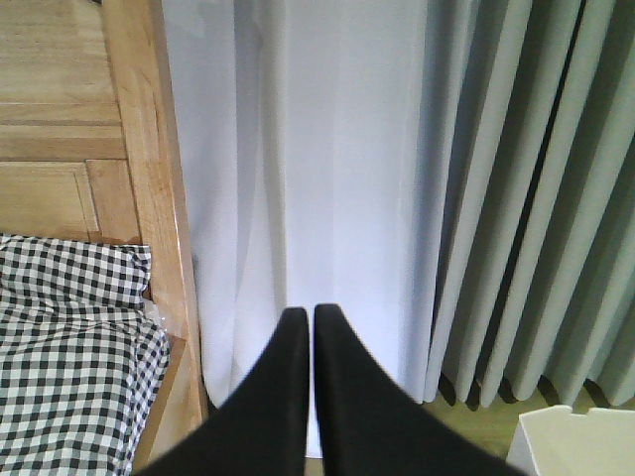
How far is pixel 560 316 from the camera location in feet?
3.723

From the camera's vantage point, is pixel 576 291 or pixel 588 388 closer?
pixel 576 291

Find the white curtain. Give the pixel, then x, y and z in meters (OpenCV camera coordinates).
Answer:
(327, 149), at (0.034, -0.115, 0.844)

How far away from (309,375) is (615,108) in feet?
3.317

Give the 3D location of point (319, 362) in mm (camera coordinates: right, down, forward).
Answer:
(2, 29, 98)

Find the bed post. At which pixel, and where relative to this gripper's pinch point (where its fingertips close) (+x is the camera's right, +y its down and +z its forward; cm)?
[150,149], offset (-23.8, -13.1, 62.3)

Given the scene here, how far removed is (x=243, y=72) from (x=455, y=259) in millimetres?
573

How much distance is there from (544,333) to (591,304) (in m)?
0.122

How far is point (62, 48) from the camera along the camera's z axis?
2.308ft

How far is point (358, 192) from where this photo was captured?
873 millimetres

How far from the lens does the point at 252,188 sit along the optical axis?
0.934m

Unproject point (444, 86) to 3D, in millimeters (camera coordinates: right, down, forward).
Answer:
(242, -229, 876)

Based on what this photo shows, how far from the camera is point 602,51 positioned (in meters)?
0.920

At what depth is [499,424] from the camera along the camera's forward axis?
1.228m

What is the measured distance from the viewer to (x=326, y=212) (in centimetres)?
88.5

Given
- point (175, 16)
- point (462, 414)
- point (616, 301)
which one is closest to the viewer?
point (175, 16)

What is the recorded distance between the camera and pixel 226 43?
0.810m

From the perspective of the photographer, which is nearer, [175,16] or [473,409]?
[175,16]

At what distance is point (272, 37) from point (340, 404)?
0.740 m
